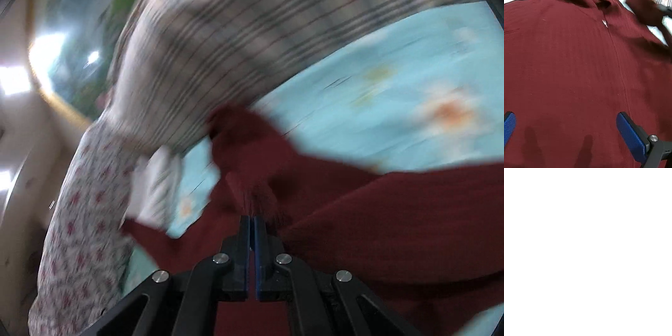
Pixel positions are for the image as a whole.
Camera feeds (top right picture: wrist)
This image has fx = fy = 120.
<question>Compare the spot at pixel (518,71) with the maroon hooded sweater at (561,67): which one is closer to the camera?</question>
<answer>spot at pixel (518,71)</answer>
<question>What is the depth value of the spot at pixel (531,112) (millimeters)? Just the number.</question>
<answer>142</answer>
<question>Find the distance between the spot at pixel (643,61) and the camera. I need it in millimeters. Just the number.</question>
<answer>278</answer>
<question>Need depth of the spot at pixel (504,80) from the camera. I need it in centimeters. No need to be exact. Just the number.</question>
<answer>14</answer>
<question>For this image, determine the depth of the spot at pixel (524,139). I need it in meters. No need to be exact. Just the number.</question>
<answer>0.12</answer>
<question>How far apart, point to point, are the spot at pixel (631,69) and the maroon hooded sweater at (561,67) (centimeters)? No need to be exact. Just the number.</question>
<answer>15</answer>
